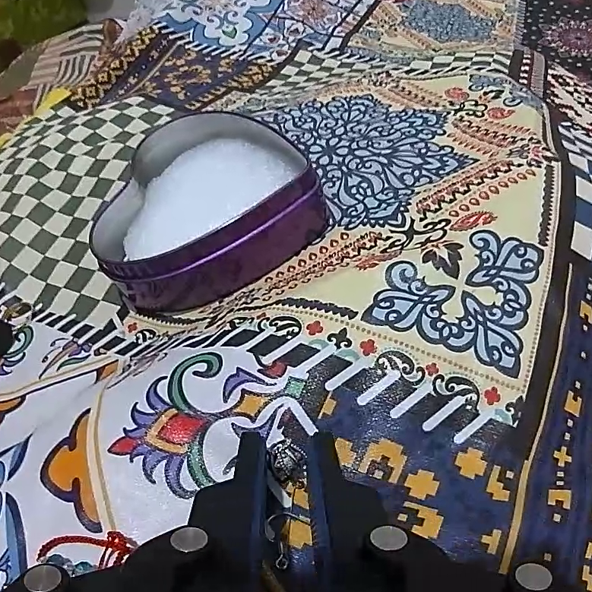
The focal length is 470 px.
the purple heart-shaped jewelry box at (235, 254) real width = 9.5 centimeters.
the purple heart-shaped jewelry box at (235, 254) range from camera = 18.3 centimeters.
